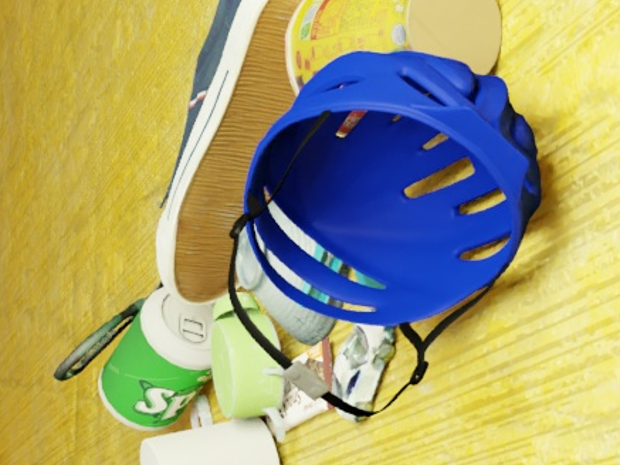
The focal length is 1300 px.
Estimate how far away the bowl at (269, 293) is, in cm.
100.6
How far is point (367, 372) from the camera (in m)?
0.895
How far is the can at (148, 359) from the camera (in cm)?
121.0
